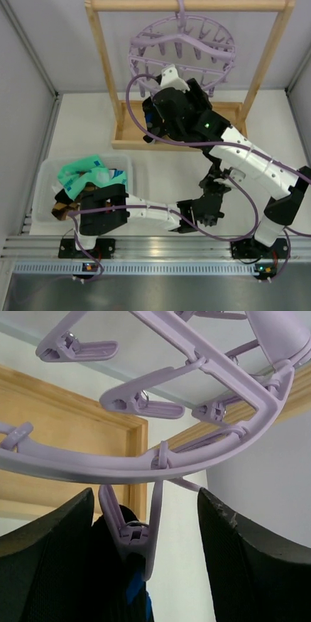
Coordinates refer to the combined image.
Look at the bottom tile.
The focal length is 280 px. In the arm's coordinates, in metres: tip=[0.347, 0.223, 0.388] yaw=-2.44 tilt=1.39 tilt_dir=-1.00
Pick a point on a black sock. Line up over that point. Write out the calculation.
Black sock: at (114, 580)
Spot straight below the gripper: (144, 491)
Offset right in the picture ≈ -0.001 m
Offset up in the picture ≈ -0.043 m
Picture right, in the arm's axes = (cos(yaw), sin(yaw)) = (cos(-2.44), sin(-2.44)) = (-0.764, -0.645)
Picture up, in the arm's axes = (-sin(yaw), cos(yaw)) = (0.645, -0.764)
Move = offset right × picture right + offset up × picture up = -0.001 × (-0.764, -0.645) + (-0.043) × (0.645, -0.764) = (-0.027, 0.033) m
Target = tip + move = (0.347, 0.223) + (-0.027, 0.033) = (0.320, 0.256) m
Length of the move = √((-0.027)² + 0.033²) = 0.043 m
Lined up before moving (within 0.02 m)? 0.043 ≥ 0.02, so no
